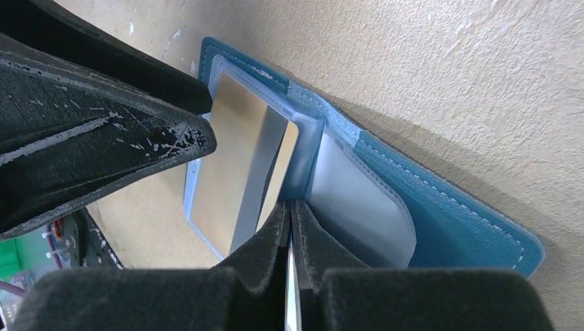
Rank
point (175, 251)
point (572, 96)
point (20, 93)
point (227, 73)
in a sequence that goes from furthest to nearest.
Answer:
point (175, 251) > point (227, 73) > point (20, 93) > point (572, 96)

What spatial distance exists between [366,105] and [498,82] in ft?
0.135

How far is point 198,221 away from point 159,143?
3.13 inches

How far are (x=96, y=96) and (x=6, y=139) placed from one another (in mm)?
30

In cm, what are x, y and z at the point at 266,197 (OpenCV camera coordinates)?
(-1.0, 1.3, 14.7)

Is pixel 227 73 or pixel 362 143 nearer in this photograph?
pixel 362 143

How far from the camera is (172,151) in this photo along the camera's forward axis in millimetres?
127

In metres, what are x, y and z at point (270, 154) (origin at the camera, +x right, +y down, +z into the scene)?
(-0.008, -0.004, 0.142)

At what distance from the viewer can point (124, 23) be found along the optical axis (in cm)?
23.0

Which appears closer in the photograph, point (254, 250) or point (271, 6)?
point (254, 250)

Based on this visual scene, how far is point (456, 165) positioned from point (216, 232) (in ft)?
0.396

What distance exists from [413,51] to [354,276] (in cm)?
9.1

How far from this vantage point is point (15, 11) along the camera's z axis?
0.434 ft

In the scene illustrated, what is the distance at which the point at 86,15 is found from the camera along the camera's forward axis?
10.59 inches

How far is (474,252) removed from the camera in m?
0.104

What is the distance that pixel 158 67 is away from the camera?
15.4cm

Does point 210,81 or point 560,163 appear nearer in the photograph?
point 560,163

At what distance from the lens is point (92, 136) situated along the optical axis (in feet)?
0.381

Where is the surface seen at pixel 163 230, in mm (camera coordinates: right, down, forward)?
(-94, 48, 259)

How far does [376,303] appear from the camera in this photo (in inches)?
1.25

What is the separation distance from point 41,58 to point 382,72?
10.3 centimetres

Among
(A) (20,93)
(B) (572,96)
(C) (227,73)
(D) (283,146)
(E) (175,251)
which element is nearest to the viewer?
(B) (572,96)

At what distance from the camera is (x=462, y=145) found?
0.336 ft
